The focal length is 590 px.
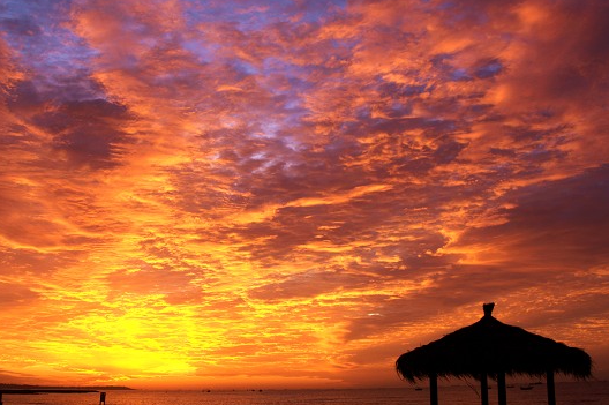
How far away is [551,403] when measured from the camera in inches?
695

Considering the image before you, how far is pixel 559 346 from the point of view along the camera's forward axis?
1695 centimetres

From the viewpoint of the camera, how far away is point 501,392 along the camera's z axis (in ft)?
54.1

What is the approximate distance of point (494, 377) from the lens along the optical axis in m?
18.1
